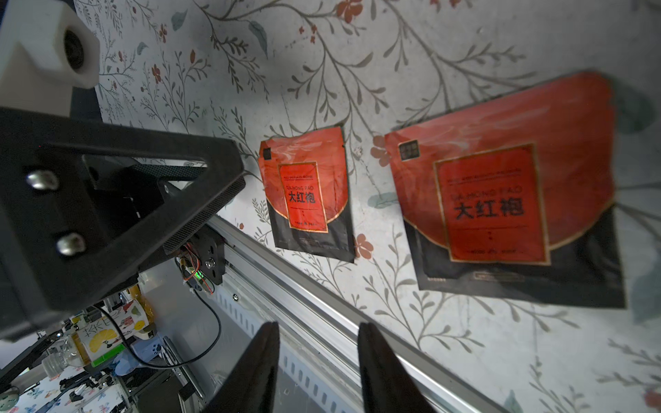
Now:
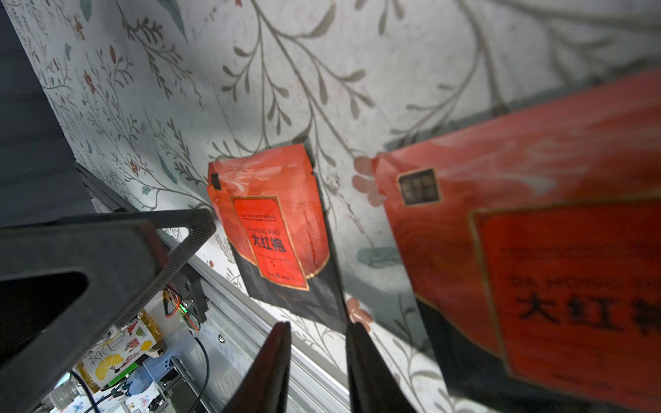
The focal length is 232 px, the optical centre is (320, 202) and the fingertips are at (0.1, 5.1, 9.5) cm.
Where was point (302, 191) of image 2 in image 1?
[334, 158]
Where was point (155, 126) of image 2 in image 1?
[217, 112]
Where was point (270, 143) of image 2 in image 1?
[317, 127]
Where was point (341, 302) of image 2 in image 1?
[351, 238]
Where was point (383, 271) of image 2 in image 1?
[384, 209]
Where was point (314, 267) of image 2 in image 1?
[334, 212]
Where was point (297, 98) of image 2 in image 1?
[342, 100]
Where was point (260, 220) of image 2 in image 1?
[299, 180]
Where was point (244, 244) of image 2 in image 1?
[280, 201]
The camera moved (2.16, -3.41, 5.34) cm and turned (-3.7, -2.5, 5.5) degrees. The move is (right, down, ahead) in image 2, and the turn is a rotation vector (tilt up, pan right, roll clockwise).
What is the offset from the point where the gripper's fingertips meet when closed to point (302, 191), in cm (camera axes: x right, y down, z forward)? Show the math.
In image 1: (334, 158)
Lens distortion: small
Corrected for the turn = (334, 158) rotated by (3.7, 2.5, -5.5) degrees = (339, 140)
Shift in y = 140 − 191 = -51 px
Pixels from centre = 140 − 202 = -62 px
Depth = (focal length × move down − pixels from centre × move ahead) ÷ shift = (232 × (-3.41) − (-62) × 5.34) ÷ (-51) = (-791.12 − (-331.08)) ÷ (-51) = -460.04 ÷ (-51) = 9.0 cm
Right of the camera = (x − centre x) × depth ÷ focal length = (302 − 320) × 9.0 ÷ 232 = -0.7 cm
Down from the camera = (y − centre y) × depth ÷ focal length = (191 − 202) × 9.0 ÷ 232 = -0.4 cm
From the fingertips = (right, down, depth) − fingertips = (-0.7, -0.4, 9.0) − (0.1, 5.1, 9.5) = (-0.8, -5.5, -0.5) cm
Is that point where the fingertips would close? no
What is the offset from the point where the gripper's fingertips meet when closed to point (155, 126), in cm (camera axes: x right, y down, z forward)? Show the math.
In image 1: (217, 112)
Lens distortion: small
Corrected for the turn = (217, 112) rotated by (3.7, 2.5, -5.5) degrees = (218, 106)
Shift in x = 218 − 155 = 63 px
Pixels from centre = 218 − 320 = -102 px
Depth = (focal length × move right − pixels from centre × move ahead) ÷ shift = (232 × 2.16 − (-102) × 5.34) ÷ 63 = (501.12 − (-544.68)) ÷ 63 = 1045.8 ÷ 63 = 16.6 cm
Right of the camera ≈ -11.8 cm
Down from the camera ≈ -5.1 cm
From the fingertips = (right, down, depth) − fingertips = (-11.8, -5.1, 16.6) − (0.1, 5.1, 9.5) = (-11.9, -10.2, 7.1) cm
Is that point where the fingertips would close? no
